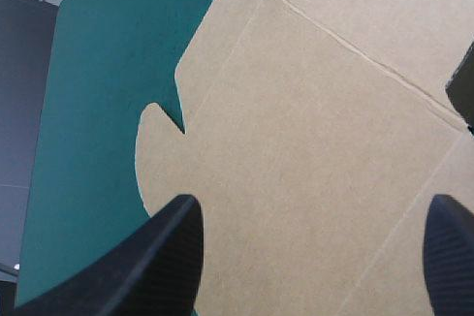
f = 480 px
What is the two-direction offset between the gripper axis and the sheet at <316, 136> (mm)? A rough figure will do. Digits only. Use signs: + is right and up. [7, -94]
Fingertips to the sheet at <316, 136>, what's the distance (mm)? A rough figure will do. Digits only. 276
